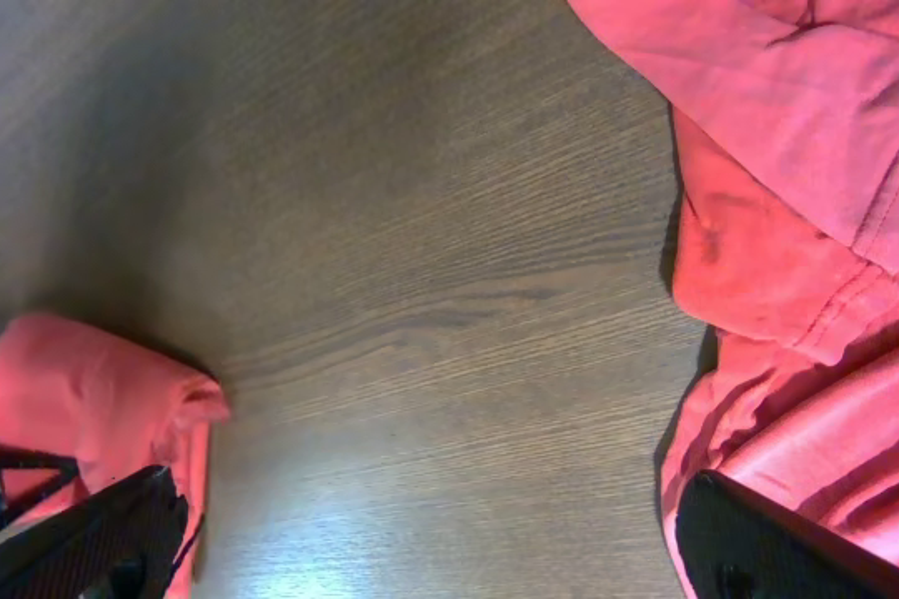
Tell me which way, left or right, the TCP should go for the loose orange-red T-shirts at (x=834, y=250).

right

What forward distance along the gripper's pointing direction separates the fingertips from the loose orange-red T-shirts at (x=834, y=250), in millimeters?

152 mm

